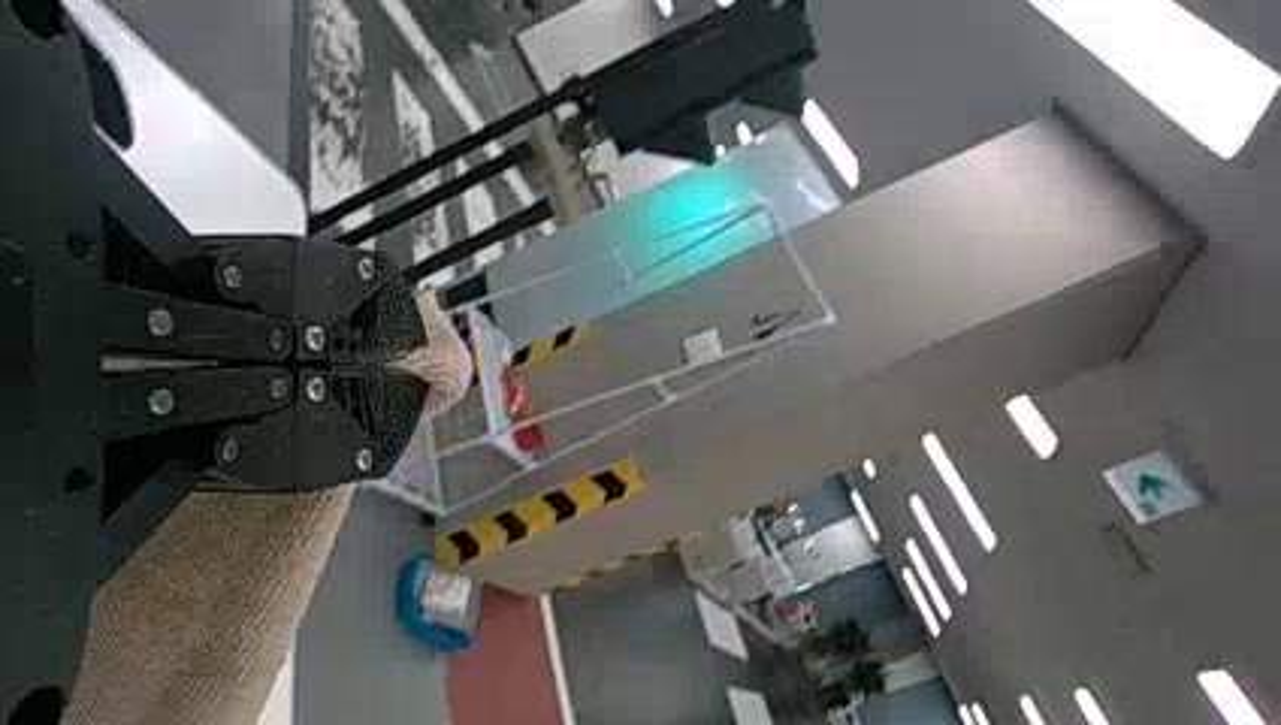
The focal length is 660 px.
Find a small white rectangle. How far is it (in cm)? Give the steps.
Pixel: (1149, 484)
Edges: (1141, 456), (1164, 515)
Apparent size = √((1164 - 1141)² + (515 - 456)²) = 63 px
True size ≈ 23.0 cm
Depth = focal length × true size / apparent size = 660 × 23.0 / 63 = 241.0 cm
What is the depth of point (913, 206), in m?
2.333
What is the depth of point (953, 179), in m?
2.337
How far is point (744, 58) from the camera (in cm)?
200.3
